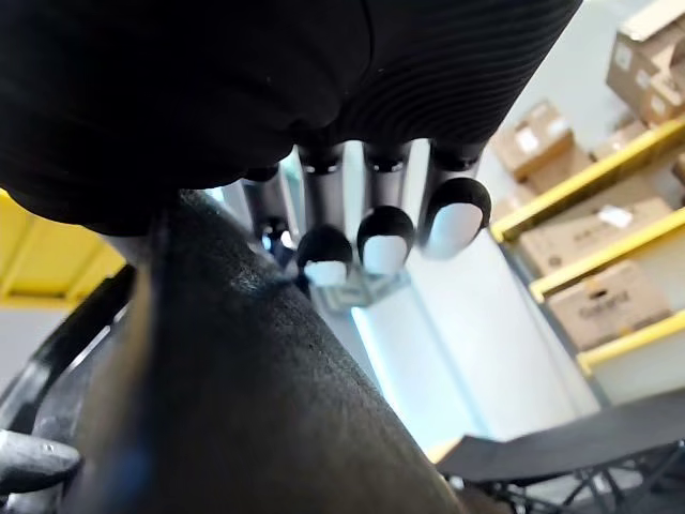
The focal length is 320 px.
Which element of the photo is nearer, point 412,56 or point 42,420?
point 412,56

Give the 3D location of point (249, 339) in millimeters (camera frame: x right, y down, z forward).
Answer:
(-17, 14, 64)

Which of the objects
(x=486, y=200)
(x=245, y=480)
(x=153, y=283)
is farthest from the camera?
(x=486, y=200)

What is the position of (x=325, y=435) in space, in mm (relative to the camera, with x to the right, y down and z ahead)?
(-1, 28, 55)

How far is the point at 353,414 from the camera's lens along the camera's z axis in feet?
0.216

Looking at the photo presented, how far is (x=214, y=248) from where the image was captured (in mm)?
78

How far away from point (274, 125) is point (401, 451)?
8.0 centimetres

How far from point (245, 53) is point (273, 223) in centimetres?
7.5

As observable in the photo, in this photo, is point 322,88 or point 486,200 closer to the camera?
point 322,88

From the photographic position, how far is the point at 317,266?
4.58 inches

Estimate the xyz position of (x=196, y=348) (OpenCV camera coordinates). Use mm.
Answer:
(-25, 14, 57)

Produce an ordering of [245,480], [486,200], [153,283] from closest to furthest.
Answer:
[245,480], [153,283], [486,200]

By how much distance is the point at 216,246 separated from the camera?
3.09 inches

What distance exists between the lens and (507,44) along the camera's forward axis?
0.201 ft

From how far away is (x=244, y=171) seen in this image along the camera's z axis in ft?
0.261

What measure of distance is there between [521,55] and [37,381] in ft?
0.632

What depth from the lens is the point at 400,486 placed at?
68mm

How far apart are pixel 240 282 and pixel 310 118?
0.132ft

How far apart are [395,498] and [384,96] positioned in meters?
0.089

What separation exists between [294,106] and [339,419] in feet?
0.201

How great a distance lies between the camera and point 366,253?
121mm

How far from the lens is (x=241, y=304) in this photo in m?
0.073

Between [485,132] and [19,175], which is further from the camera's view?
[485,132]
